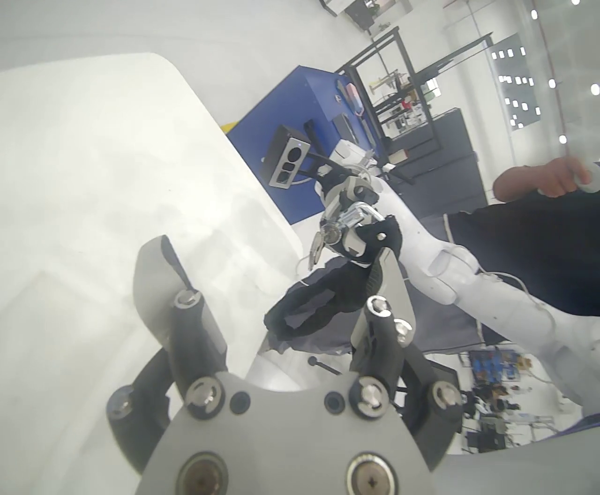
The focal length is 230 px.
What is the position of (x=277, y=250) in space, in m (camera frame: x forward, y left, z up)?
(0.591, 0.036, -0.008)

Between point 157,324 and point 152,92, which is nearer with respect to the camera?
point 157,324

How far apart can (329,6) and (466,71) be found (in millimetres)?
3320

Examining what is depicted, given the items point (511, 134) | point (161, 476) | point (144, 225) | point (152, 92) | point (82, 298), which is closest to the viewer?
point (161, 476)

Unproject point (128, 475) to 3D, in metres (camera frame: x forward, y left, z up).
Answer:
(0.255, 0.209, -0.291)

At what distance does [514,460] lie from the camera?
0.874 feet

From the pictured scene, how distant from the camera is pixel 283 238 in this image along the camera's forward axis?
62.5 cm

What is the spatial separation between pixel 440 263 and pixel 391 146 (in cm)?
162.4

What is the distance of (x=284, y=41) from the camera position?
8.912 feet

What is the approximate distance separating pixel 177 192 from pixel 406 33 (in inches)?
288.45

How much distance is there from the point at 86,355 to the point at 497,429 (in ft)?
22.327

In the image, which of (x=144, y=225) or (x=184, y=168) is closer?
(x=144, y=225)

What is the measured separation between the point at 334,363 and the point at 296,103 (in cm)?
172.3

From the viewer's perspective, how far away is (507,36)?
13.637 ft

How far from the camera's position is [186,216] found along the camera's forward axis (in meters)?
0.422

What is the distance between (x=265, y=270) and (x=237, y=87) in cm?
184.4

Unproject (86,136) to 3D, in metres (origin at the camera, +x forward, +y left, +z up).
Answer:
(0.324, 0.316, 0.171)

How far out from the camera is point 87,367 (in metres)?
0.259

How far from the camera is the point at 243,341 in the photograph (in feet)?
1.453

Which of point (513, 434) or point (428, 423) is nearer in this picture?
point (428, 423)

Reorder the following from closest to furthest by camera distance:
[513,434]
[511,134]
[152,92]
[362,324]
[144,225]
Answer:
[362,324], [144,225], [152,92], [513,434], [511,134]

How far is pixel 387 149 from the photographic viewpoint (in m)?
1.718

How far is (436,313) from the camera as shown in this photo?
640 mm
